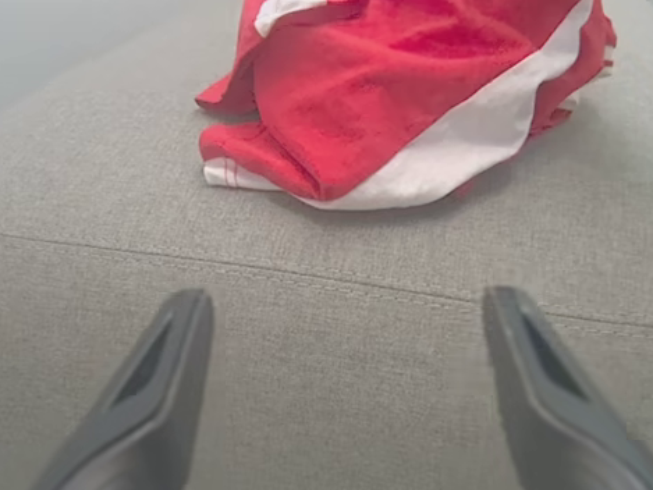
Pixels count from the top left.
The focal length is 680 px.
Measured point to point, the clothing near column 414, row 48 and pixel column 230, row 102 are 122 mm apart.
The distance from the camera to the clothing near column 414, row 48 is 333 mm.
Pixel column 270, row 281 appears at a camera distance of 323 mm.
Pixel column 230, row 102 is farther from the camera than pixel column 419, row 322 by 96 mm.
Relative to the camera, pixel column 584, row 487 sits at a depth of 70 mm.
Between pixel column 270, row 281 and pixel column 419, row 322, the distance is 73 mm.
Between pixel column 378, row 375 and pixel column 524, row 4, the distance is 198 mm.
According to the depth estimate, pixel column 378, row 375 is 311 mm from the camera.
